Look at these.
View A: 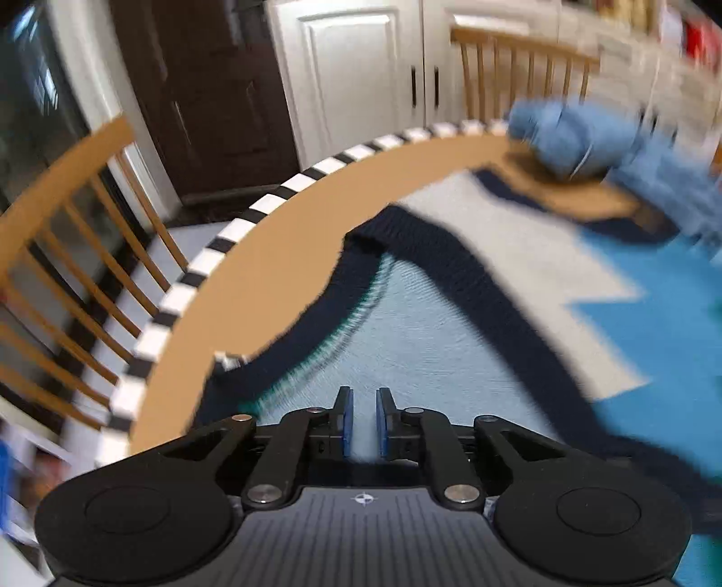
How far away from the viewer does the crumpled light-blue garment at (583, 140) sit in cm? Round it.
About 27 centimetres.
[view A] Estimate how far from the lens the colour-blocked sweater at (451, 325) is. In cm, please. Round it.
I'd estimate 21 centimetres.
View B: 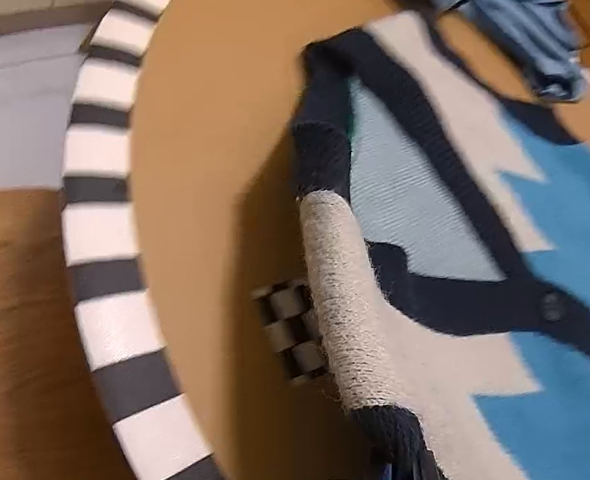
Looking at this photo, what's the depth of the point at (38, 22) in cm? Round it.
Around 114 centimetres.
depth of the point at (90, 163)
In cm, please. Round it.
I'd estimate 25 centimetres.
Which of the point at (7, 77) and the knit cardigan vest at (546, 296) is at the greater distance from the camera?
The point at (7, 77) is more distant.
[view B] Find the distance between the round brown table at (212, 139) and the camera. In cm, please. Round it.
Approximately 30 centimetres.
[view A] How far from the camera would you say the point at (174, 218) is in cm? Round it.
About 175 centimetres.
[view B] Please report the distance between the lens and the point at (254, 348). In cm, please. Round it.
Approximately 25 centimetres.
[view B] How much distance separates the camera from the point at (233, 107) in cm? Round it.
Maybe 32 centimetres.
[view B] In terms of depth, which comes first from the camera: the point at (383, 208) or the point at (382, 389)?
The point at (382, 389) is closer to the camera.
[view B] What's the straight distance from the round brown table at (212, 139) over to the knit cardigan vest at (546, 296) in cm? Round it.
Best guess: 26 centimetres.
